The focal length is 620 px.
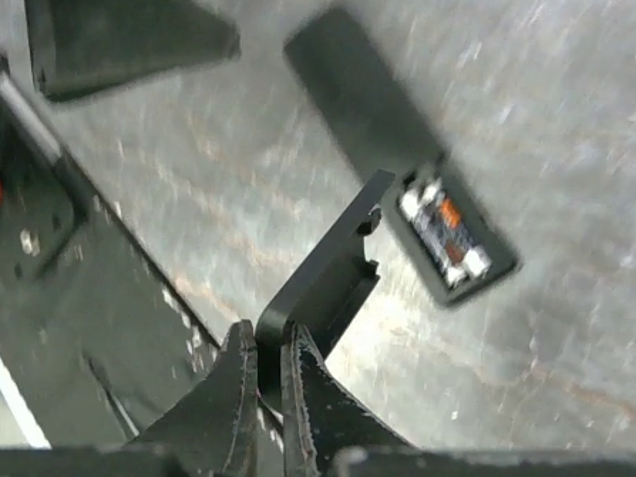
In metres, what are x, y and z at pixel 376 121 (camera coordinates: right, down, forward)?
(0.025, -0.052, 0.279)

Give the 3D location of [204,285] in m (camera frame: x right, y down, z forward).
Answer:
(-0.059, 0.024, 0.314)

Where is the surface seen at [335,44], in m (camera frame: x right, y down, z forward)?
(0.007, -0.092, 0.299)

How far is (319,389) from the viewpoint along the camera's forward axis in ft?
0.326

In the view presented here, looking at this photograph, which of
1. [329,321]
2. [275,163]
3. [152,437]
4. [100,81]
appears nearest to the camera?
[152,437]

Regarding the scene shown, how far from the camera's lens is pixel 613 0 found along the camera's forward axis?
0.257 meters

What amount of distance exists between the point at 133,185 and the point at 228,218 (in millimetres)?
68

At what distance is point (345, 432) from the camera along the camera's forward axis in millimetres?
82

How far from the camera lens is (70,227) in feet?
1.136

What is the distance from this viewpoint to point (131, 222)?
340 millimetres

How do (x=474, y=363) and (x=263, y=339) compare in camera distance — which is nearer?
(x=263, y=339)

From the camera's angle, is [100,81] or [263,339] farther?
[100,81]

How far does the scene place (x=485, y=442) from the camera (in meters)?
0.249

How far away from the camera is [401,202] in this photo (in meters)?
0.269

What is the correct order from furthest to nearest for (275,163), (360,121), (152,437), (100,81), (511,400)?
(275,163), (360,121), (511,400), (100,81), (152,437)

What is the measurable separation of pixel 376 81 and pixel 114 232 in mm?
167

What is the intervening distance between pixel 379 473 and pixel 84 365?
328 millimetres

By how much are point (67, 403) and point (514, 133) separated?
0.269 metres

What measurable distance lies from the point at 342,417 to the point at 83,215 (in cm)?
30.2

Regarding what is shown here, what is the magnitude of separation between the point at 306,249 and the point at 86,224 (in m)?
0.142

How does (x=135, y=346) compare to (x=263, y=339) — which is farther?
(x=135, y=346)

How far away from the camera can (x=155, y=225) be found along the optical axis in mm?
333

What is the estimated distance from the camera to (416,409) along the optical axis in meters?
0.262
